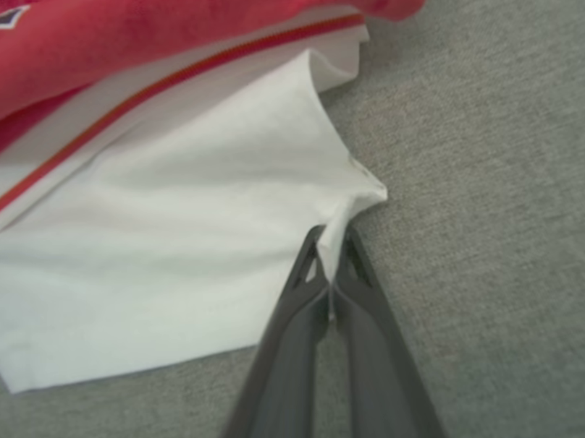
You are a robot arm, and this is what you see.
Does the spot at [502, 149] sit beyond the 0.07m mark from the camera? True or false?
true

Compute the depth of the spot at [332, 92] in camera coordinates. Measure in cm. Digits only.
10.9

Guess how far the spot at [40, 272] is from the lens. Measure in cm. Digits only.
11.9

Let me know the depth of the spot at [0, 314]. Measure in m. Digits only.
0.121

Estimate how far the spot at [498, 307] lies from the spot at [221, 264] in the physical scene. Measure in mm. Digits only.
73

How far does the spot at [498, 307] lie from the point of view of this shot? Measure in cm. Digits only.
8.3

